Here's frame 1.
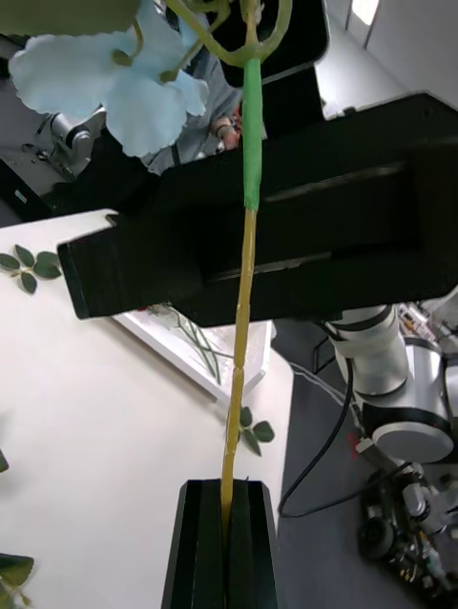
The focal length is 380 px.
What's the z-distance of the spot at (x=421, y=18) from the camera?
3884mm

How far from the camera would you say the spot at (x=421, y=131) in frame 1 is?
115mm

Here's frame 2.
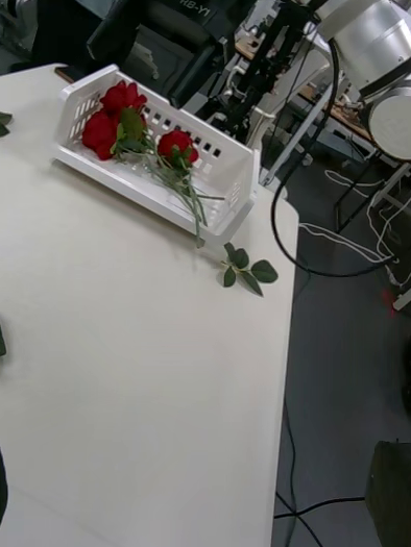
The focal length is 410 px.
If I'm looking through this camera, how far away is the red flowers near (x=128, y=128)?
751mm

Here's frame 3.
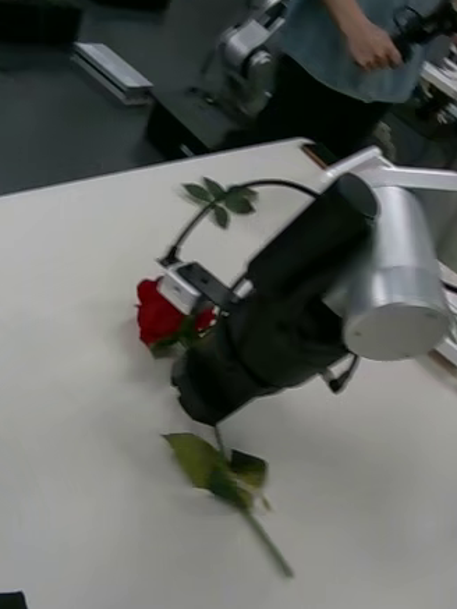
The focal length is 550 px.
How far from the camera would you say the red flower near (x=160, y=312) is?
530mm

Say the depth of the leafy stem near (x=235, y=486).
473mm

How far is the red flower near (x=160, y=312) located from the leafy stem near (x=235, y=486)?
177mm

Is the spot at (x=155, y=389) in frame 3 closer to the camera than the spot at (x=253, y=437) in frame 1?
yes

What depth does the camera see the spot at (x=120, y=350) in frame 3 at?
546mm

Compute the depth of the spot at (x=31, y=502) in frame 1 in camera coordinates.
414mm

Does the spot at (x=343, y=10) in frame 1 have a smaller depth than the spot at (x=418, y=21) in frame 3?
no

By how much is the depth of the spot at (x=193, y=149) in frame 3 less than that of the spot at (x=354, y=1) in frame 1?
1968mm

